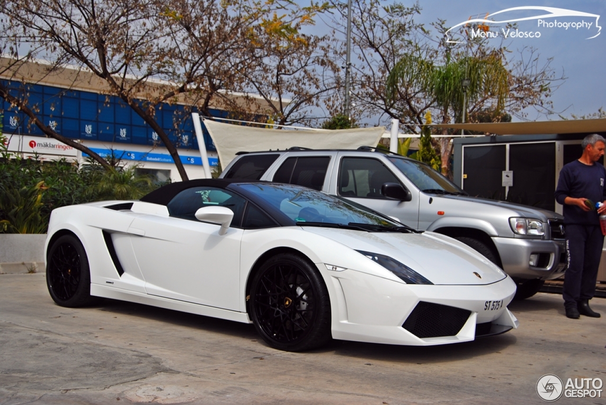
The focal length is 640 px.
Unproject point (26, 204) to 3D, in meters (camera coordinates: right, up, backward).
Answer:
(-4.50, -0.03, -10.38)

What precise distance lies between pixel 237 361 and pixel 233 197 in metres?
1.61

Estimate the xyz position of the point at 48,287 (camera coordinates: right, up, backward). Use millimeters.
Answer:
(-2549, -855, -6387)

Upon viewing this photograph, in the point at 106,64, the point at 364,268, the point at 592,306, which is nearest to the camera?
the point at 364,268

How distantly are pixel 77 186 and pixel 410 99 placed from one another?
1454 centimetres

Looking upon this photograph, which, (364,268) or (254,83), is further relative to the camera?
(254,83)

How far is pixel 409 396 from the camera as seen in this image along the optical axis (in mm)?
3619

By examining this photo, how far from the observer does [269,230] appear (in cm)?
495

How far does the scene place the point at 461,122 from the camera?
2095 cm

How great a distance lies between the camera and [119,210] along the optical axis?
6.15 m

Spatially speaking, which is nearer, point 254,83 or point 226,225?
point 226,225

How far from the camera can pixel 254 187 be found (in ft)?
18.6

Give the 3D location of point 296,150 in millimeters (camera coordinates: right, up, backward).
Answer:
(-92, 702, -8570)

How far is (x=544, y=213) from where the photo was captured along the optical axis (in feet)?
23.3

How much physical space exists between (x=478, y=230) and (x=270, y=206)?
9.26 ft

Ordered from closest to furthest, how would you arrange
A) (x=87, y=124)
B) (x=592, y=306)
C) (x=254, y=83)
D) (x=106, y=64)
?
1. (x=592, y=306)
2. (x=106, y=64)
3. (x=254, y=83)
4. (x=87, y=124)

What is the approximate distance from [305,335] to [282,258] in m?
0.59

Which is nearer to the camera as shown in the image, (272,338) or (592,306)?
(272,338)

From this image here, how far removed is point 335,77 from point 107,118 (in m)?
30.1

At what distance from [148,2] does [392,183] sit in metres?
12.1

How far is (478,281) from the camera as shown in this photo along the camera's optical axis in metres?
4.72

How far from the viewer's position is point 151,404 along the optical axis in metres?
3.34

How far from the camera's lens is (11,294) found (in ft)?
23.4
